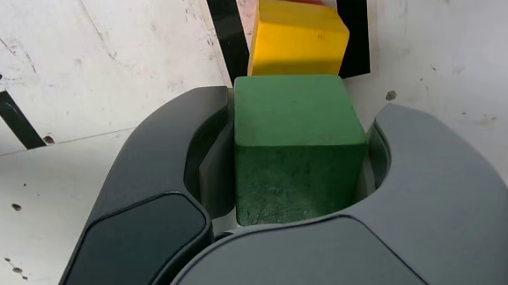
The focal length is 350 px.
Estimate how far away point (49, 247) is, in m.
0.379
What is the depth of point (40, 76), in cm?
25.5
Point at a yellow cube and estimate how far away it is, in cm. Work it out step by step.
Position in the image: (297, 40)
Opposite edges: (253, 37), (349, 37)
Size in the image = 349 - 253 = 96 px
Real size ≈ 4.1 cm
Depth = focal length × real size / size in the image = 350 × 4.1 / 96 = 14.9 cm
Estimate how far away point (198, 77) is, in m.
0.249
